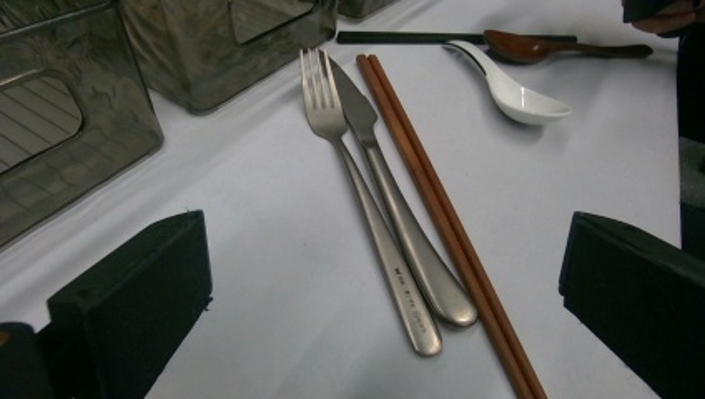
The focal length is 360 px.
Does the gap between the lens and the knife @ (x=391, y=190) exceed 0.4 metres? no
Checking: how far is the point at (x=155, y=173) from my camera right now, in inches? 7.3
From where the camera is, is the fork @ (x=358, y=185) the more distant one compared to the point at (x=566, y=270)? yes
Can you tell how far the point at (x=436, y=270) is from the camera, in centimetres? 16.4
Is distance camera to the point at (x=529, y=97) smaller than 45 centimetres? yes
